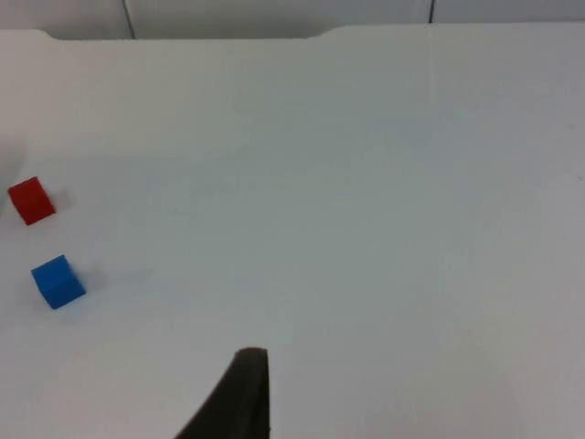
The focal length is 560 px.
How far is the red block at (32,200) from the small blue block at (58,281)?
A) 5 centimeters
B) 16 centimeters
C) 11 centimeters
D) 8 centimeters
C
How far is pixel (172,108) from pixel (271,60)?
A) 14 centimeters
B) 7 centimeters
A
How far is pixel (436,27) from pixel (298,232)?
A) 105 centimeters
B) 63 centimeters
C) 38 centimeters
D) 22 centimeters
C
